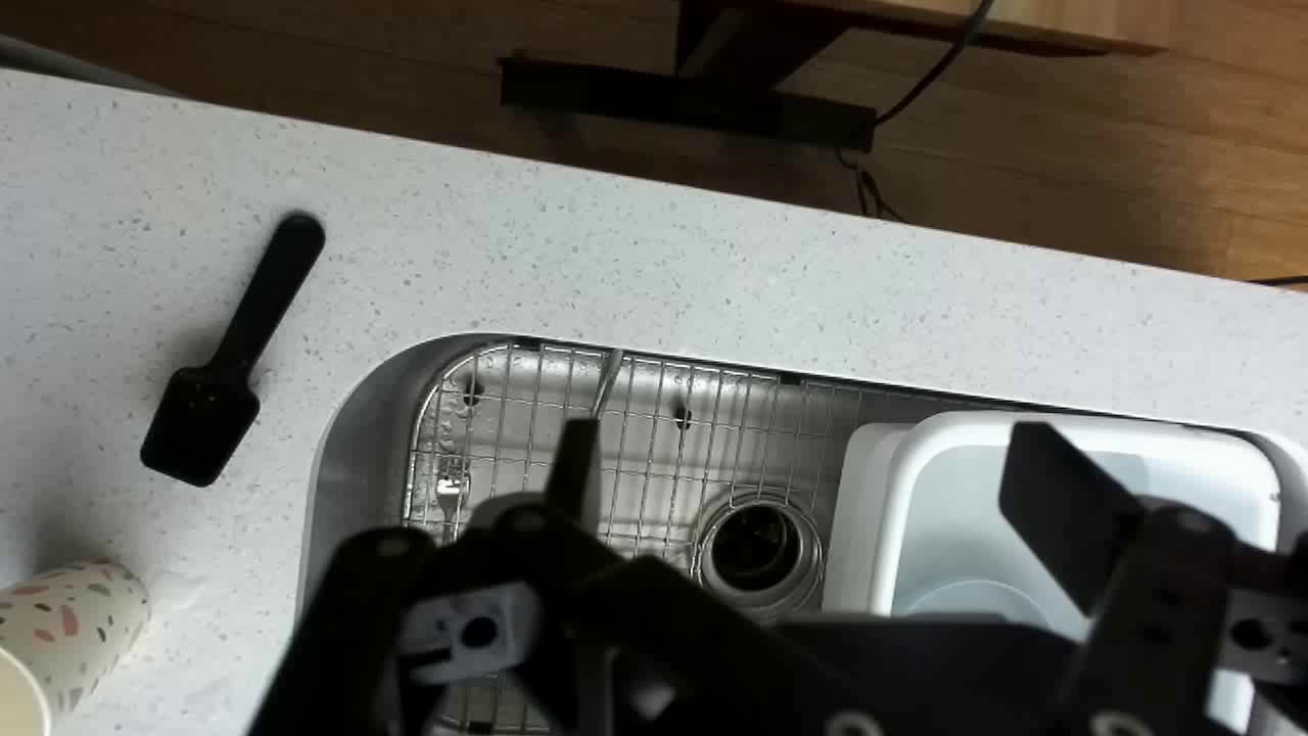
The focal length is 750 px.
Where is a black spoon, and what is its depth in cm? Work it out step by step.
Pixel: (206, 412)
Opposite edges: (173, 477), (304, 214)
Size in pixels = √((304 − 173)² + (477 − 214)²) = 294 px
Actual size ≈ 15.2 cm
Depth = focal length × actual size ÷ size in pixels = 750 × 15.2 ÷ 294 = 38.8 cm
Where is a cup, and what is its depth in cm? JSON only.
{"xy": [75, 611], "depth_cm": 35.7}
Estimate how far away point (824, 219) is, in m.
0.458
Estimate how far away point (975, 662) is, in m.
0.089
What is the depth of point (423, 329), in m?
0.425
